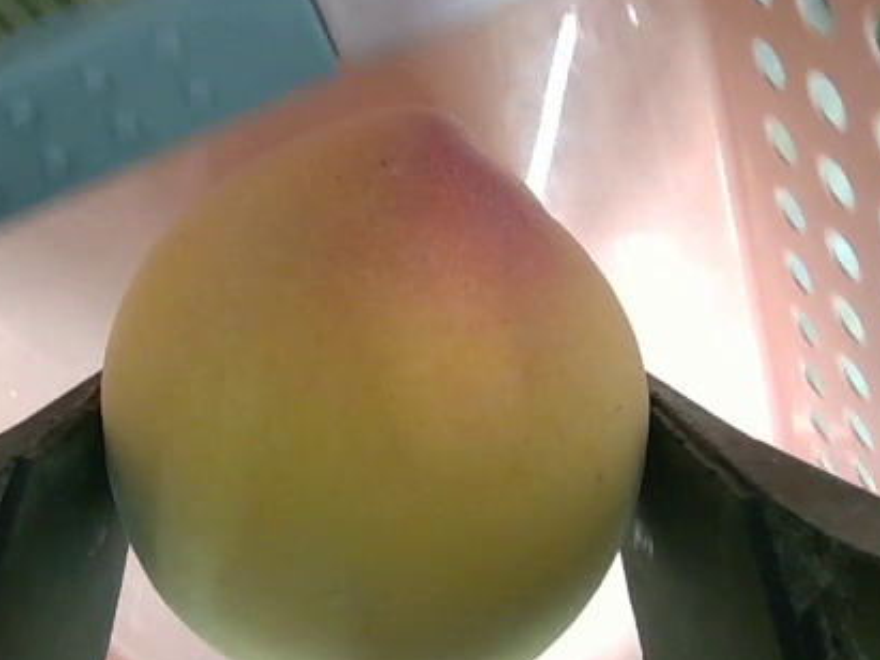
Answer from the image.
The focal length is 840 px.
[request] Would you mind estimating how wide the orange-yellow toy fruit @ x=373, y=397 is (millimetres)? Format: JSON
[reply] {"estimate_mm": 71}
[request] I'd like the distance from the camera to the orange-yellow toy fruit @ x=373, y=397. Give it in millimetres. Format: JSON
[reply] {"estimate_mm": 93}
